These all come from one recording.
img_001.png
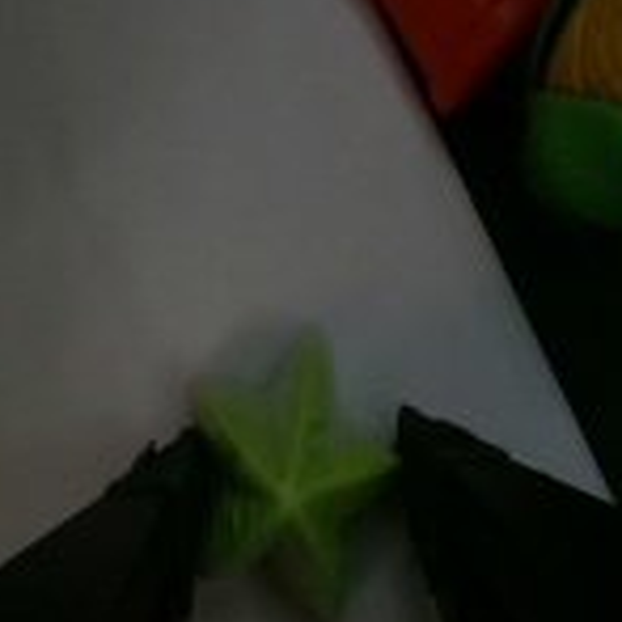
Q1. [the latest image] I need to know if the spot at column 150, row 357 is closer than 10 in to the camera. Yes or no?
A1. Yes.

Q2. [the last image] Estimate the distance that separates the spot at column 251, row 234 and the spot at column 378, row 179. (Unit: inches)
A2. 1.2

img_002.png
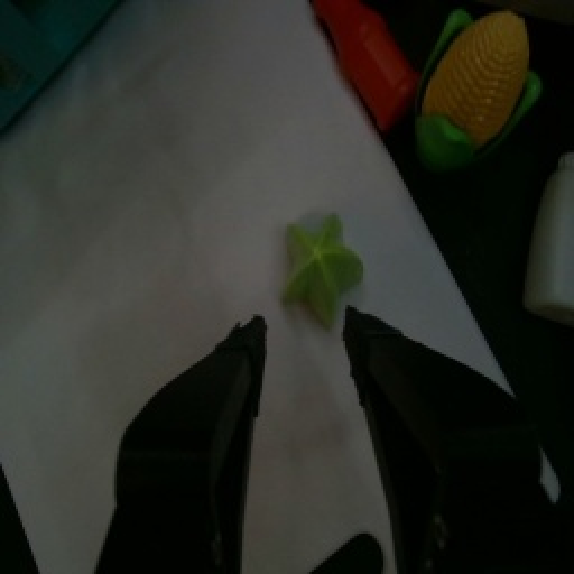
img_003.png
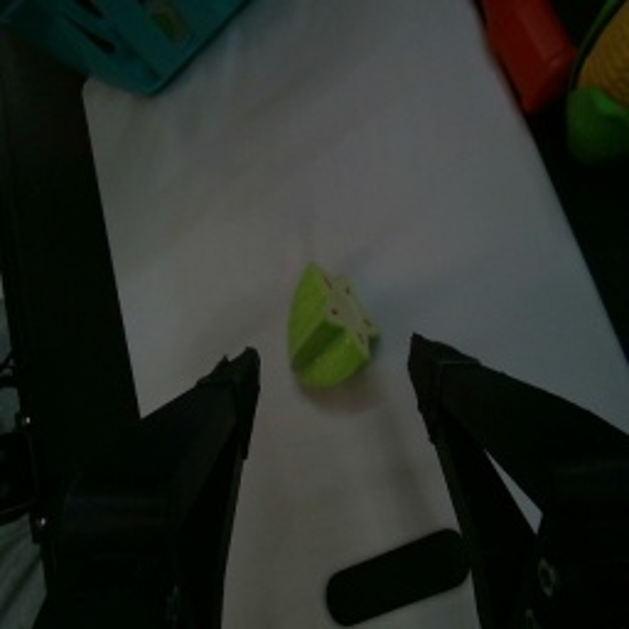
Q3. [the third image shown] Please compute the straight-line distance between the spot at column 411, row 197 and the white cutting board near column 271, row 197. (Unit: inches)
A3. 3.5

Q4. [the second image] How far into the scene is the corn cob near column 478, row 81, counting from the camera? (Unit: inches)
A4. 6.1

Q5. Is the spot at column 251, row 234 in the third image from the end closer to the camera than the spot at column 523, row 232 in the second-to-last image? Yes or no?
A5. Yes.

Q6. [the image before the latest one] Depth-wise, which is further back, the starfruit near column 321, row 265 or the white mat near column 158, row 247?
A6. white mat

